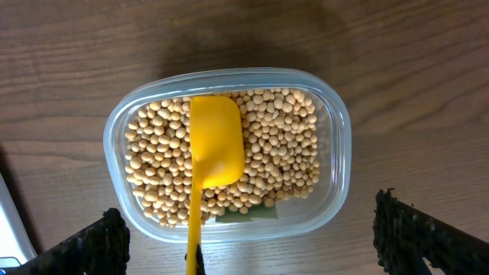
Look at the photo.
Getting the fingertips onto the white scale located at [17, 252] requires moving 23 cm left, 14 cm down and 11 cm forward.
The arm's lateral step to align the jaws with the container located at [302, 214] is 4 cm right.
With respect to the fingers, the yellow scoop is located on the left.
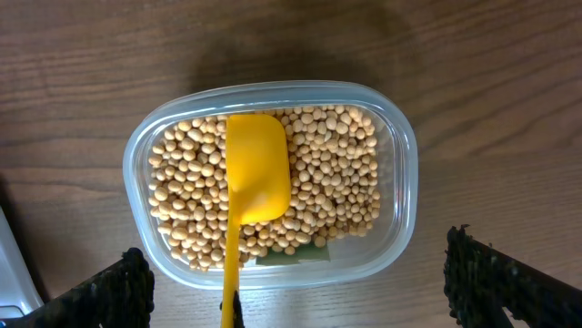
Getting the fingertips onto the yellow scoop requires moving 2 cm left, 1 cm up and 7 cm forward.
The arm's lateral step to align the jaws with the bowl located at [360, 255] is 4 cm right.
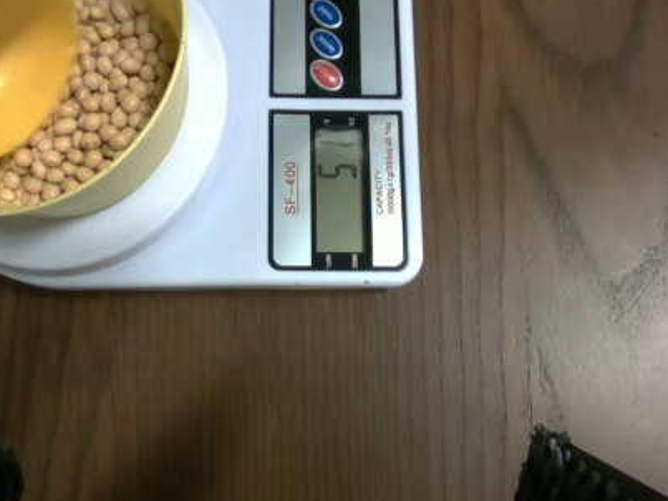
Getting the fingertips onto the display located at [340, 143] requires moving 3 cm right, 3 cm up and 15 cm forward.
